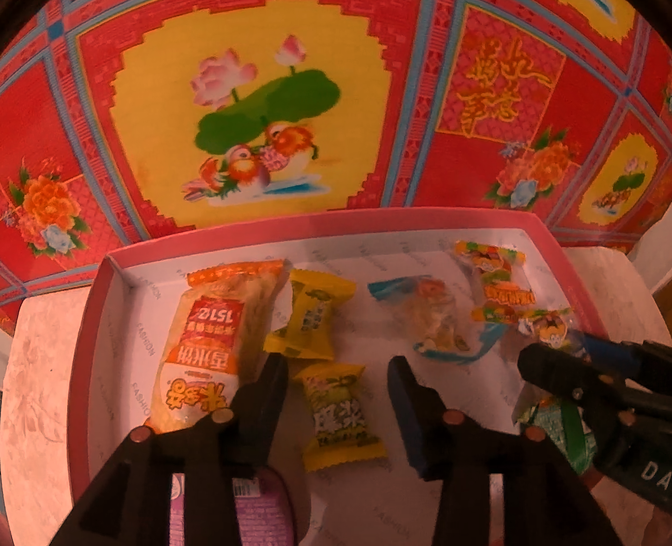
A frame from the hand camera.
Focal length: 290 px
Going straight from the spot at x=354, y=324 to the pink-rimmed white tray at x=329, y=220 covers six centimetres.
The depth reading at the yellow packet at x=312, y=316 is twelve centimetres.
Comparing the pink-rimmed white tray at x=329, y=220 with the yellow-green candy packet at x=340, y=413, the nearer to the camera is the yellow-green candy packet.
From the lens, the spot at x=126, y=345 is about twelve centimetres away.
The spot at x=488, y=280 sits fourteen centimetres from the camera.
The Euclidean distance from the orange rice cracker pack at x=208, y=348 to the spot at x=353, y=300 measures eight centimetres.
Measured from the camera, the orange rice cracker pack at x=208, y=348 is ten centimetres away.
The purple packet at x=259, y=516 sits seven centimetres from the camera.
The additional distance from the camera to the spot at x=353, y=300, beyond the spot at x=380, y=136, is three centimetres.
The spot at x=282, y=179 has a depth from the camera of thirteen centimetres.
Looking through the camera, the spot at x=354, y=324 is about fourteen centimetres away.
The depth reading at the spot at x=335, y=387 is ten centimetres.
